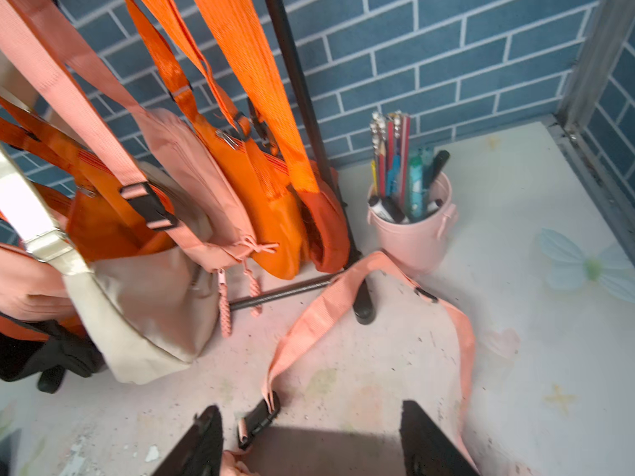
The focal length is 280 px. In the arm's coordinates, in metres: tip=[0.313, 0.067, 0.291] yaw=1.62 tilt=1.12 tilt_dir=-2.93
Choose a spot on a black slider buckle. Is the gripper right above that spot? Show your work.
Black slider buckle: pixel (138, 193)
Where the gripper would land: (389, 455)
Offset right in the image ≈ -0.221 m
Offset up in the image ≈ 0.225 m
Image right, in the arm's axes = (cos(yaw), sin(yaw)) = (cos(1.62), sin(1.62)) = (-0.049, 0.999)
Image up, in the arm's axes = (-sin(yaw), cos(yaw)) = (-0.999, -0.049)
Move = offset right * image right + offset up * image up = -0.221 * (-0.049, 0.999) + 0.225 * (-0.999, -0.049) = (-0.214, -0.232) m
New position = tip + move = (0.313, 0.067) + (-0.214, -0.232) = (0.099, -0.165) m
Distance to move = sqrt((-0.214)^2 + (-0.232)^2) = 0.316 m
Lined up (within 0.02 m)? 0.316 >= 0.02, so no
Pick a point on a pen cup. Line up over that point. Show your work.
Pen cup: pixel (413, 244)
Where the gripper would land: (389, 455)
Offset right in the image ≈ 0.069 m
Offset up in the image ≈ 0.197 m
Image right, in the arm's axes = (cos(yaw), sin(yaw)) = (cos(1.62), sin(1.62)) = (-0.049, 0.999)
Image up, in the arm's axes = (-sin(yaw), cos(yaw)) = (-0.999, -0.049)
Move = offset right * image right + offset up * image up = 0.069 * (-0.049, 0.999) + 0.197 * (-0.999, -0.049) = (-0.200, 0.059) m
New position = tip + move = (0.313, 0.067) + (-0.200, 0.059) = (0.113, 0.126) m
Distance to move = sqrt((-0.200)^2 + 0.059^2) = 0.209 m
Lined up before moving (within 0.02 m)? 0.209 >= 0.02, so no
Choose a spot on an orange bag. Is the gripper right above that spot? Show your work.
Orange bag: pixel (267, 198)
Where the gripper would land: (389, 455)
Offset right in the image ≈ -0.072 m
Offset up in the image ≈ 0.202 m
Image right, in the arm's axes = (cos(yaw), sin(yaw)) = (cos(1.62), sin(1.62)) = (-0.049, 0.999)
Image up, in the arm's axes = (-sin(yaw), cos(yaw)) = (-0.999, -0.049)
Move = offset right * image right + offset up * image up = -0.072 * (-0.049, 0.999) + 0.202 * (-0.999, -0.049) = (-0.198, -0.082) m
New position = tip + move = (0.313, 0.067) + (-0.198, -0.082) = (0.115, -0.015) m
Distance to move = sqrt((-0.198)^2 + (-0.082)^2) = 0.214 m
Lined up (within 0.02 m)? 0.214 >= 0.02, so no
